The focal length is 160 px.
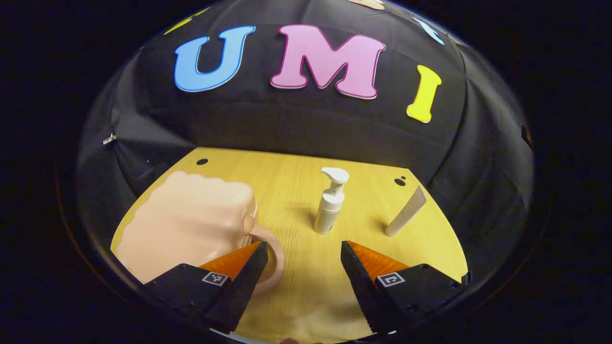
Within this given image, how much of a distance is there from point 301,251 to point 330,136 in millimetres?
461

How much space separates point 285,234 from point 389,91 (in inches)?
24.19

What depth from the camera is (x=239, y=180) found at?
1.639 ft

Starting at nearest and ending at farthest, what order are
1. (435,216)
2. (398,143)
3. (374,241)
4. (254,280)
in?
1. (254,280)
2. (374,241)
3. (435,216)
4. (398,143)

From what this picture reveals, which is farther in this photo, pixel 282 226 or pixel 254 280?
pixel 282 226

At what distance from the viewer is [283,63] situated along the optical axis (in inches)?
14.11

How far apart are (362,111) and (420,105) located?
0.28 m

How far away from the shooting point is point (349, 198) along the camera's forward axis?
476 mm

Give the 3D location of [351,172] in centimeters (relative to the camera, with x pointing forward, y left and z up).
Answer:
(60.4, -16.9, 1.4)

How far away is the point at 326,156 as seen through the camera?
651mm

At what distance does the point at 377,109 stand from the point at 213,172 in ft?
2.22

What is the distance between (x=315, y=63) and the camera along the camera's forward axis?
0.36 meters

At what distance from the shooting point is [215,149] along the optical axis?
2.255 ft

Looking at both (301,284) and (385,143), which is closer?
(301,284)

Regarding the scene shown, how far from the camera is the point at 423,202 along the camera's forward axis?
0.782ft

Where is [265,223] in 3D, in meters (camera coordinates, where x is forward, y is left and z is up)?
(0.363, 0.111, -0.137)

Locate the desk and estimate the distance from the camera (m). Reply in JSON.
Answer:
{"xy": [296, 282], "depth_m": 0.232}

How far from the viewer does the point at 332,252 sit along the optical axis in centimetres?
30.5
